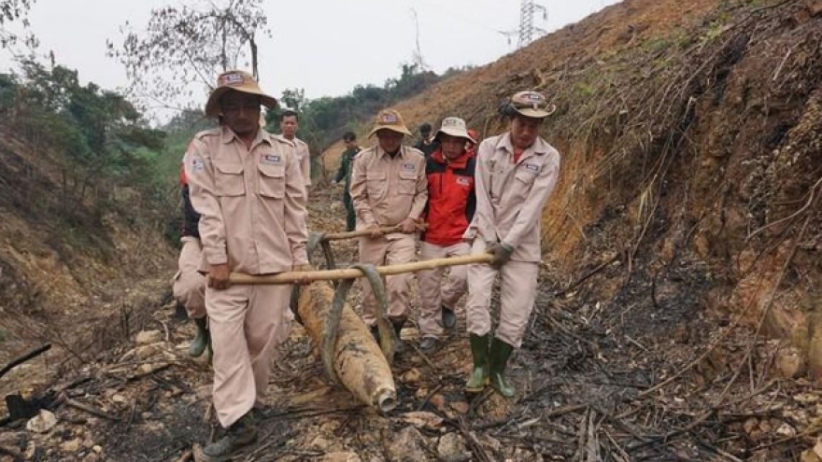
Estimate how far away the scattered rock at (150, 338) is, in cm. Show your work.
Opposite edges: (134, 338), (163, 335)
Physical size ≈ 23.6 cm
Size in pixels = √((163 - 134)² + (338 - 335)²) = 29 px
Focal length ≈ 620 px
Distance from the camera = focal length · physical size / size in pixels = 620 · 23.6 / 29 = 504.6 cm
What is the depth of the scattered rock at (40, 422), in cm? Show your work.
Opposite edges: (30, 431), (53, 412)
Physical size ≈ 17.6 cm
Size in pixels = √((53 - 30)² + (431 - 412)²) = 30 px
Distance from the camera = focal length · physical size / size in pixels = 620 · 17.6 / 30 = 363.7 cm
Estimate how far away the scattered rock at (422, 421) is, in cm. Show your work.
Opposite edges: (400, 415), (443, 421)
Physical size ≈ 25.5 cm
Size in pixels = √((443 - 400)² + (421 - 415)²) = 43 px
Distance from the camera = focal length · physical size / size in pixels = 620 · 25.5 / 43 = 367.7 cm
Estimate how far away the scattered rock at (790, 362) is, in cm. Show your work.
Opposite edges: (790, 346), (790, 378)
Physical size ≈ 18.1 cm
Size in pixels = 378 - 346 = 32 px
Distance from the camera = focal length · physical size / size in pixels = 620 · 18.1 / 32 = 350.7 cm
